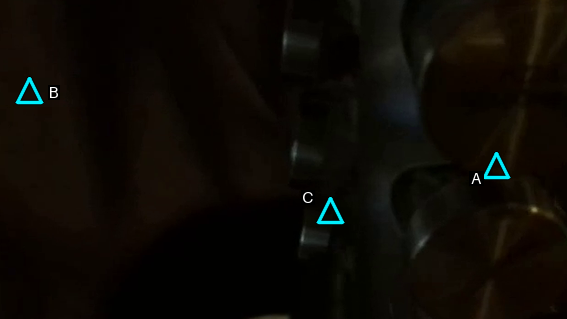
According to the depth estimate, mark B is 40.6cm from the camera.
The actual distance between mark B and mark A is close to 32.4cm.
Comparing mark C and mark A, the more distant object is mark C.
